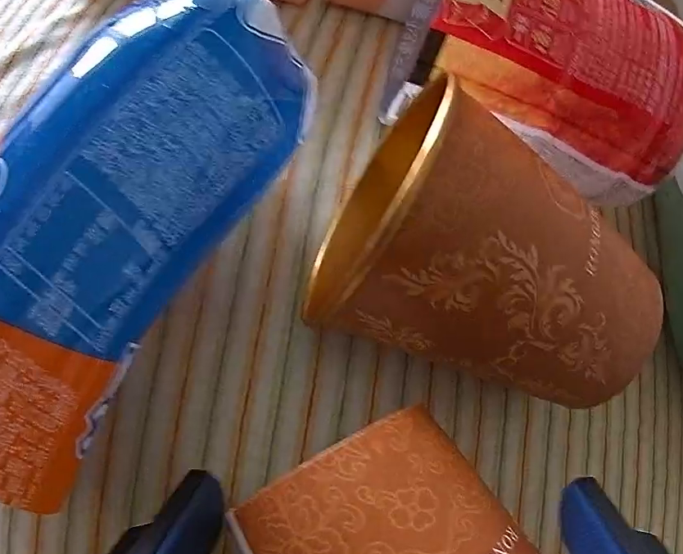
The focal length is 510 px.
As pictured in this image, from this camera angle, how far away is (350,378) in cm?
14.8

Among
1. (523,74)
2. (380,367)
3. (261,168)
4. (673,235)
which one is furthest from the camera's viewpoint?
(673,235)

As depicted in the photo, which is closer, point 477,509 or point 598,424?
point 477,509

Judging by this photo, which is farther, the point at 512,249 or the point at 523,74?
the point at 523,74

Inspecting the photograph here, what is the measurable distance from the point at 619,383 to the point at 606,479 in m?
0.06

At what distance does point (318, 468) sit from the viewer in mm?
88

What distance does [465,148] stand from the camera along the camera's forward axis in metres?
0.10

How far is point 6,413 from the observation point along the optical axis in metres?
0.07

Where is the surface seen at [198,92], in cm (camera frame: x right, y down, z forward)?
(-3.0, -3.8, 9.7)

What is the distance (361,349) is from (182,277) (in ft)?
0.21

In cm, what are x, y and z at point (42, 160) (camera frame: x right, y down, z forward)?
(-5.6, -2.3, 8.1)

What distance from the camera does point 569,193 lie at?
0.378 ft

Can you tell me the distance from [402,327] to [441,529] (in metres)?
0.05

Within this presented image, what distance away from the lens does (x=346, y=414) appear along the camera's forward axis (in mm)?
143

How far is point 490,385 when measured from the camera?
0.16 m

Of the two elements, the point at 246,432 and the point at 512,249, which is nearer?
the point at 512,249

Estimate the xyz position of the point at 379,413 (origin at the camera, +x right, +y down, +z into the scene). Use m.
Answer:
(0.011, 0.040, 0.146)

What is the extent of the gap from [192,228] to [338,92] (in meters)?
0.11

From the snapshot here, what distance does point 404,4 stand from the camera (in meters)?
0.20

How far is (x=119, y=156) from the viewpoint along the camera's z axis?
88 millimetres

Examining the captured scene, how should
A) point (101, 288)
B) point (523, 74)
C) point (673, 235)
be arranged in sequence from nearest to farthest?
point (101, 288)
point (523, 74)
point (673, 235)

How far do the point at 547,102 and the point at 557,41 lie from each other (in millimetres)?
19
